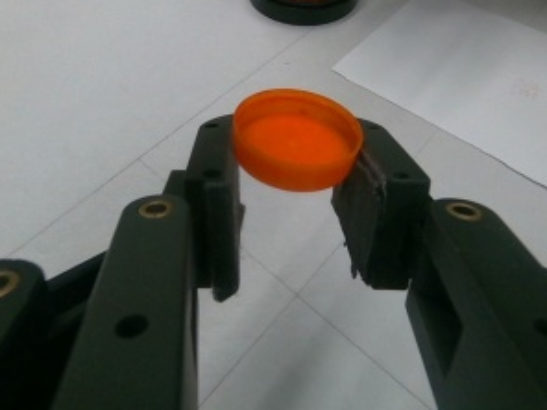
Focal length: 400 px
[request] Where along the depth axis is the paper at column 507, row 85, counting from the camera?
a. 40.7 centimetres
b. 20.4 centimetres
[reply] b.
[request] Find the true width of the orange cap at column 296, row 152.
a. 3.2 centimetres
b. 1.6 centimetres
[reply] a.
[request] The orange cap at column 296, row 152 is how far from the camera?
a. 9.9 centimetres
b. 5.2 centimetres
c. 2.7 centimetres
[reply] a.
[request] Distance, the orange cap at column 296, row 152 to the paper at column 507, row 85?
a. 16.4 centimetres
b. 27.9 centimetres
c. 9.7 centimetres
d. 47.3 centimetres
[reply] a.
